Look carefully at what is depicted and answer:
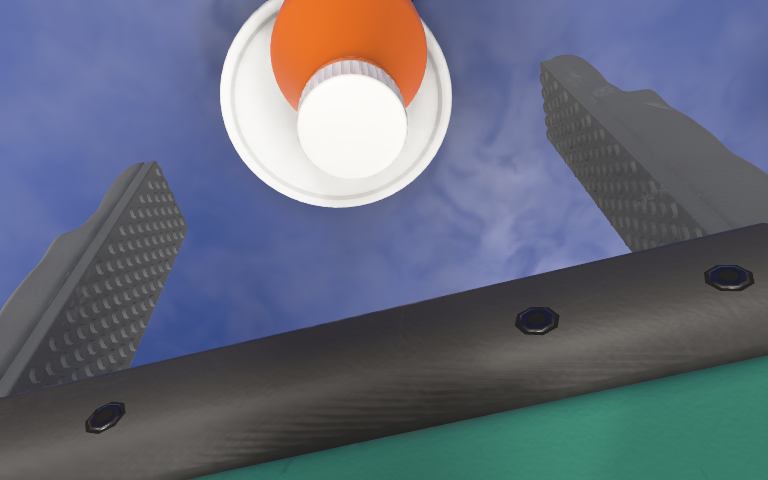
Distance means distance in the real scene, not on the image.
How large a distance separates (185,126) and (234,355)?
1.002ft

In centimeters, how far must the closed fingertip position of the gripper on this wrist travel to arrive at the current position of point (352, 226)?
21.3

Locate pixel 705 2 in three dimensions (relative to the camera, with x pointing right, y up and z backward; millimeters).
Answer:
(172, 127, -339)

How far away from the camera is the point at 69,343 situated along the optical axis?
120 millimetres

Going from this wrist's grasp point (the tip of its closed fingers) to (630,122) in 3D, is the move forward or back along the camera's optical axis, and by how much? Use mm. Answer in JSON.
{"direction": "back", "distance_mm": 57}

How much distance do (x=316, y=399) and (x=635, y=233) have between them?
84mm

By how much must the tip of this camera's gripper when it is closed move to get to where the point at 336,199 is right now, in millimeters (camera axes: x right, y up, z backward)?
(-17, -5, -156)

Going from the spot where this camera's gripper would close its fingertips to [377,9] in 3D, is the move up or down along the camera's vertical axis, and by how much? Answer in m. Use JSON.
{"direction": "up", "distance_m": 0.059}

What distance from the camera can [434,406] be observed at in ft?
0.205

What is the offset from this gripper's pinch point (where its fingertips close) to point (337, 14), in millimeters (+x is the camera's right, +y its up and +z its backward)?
(-8, 55, -45)

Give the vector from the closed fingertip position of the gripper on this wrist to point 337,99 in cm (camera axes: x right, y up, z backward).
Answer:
(-0.5, 1.5, -0.2)

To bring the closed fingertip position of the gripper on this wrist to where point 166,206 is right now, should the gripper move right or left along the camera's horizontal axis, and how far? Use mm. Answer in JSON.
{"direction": "left", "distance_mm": 54}

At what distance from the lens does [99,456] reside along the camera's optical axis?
68 mm

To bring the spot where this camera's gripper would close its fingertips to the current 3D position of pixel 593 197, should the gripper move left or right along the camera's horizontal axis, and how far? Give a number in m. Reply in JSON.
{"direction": "right", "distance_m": 0.059}

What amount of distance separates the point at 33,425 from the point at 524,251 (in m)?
0.364

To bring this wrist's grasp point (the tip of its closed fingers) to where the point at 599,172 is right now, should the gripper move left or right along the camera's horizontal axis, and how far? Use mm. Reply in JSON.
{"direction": "right", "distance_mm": 56}

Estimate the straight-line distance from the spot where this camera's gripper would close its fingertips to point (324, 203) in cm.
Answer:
15.8

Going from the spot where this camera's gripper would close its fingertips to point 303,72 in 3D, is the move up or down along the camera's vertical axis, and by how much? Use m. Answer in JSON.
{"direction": "up", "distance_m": 0.033}

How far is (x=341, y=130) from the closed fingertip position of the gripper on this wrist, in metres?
0.011

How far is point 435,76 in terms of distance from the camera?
31.0 centimetres
